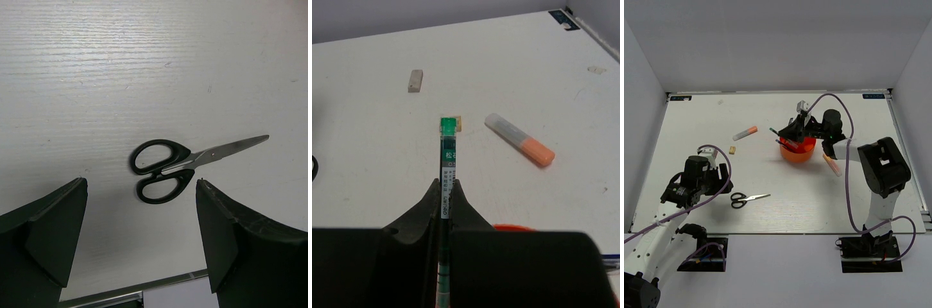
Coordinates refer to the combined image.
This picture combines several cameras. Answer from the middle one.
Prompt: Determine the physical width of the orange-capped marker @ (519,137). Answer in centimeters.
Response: 2.4 centimetres

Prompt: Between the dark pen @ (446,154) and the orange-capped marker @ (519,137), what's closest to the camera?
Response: the dark pen

